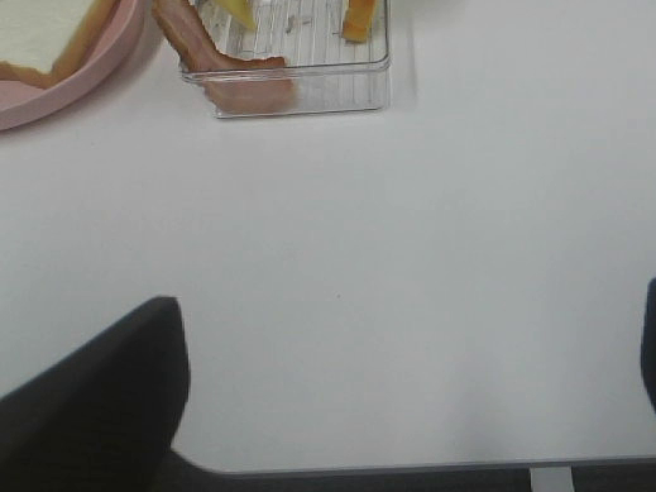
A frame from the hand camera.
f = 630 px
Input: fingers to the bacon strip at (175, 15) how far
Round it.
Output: about 33 centimeters
